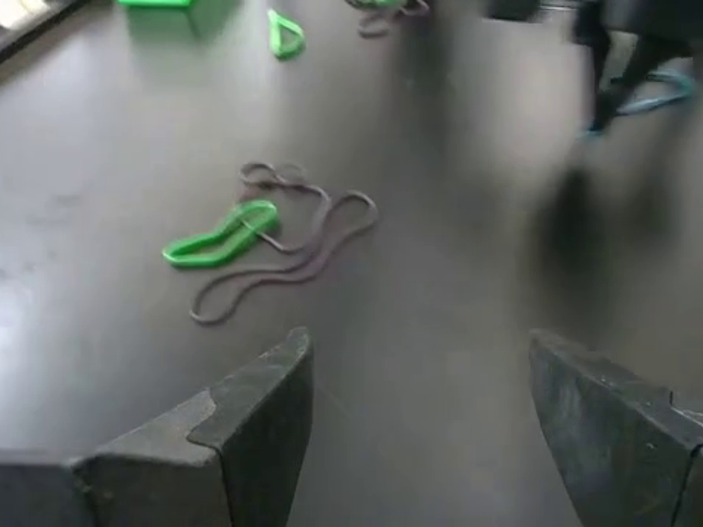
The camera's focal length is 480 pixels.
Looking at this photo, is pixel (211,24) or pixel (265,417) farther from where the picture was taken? Pixel (211,24)
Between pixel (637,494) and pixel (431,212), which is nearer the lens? Pixel (637,494)
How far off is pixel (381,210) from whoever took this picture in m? 0.333 meters
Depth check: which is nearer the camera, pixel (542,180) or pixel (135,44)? Pixel (542,180)
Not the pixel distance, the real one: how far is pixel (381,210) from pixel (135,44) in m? 0.370 meters
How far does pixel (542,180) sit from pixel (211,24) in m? 0.407 meters
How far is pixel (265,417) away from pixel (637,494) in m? 0.055 meters
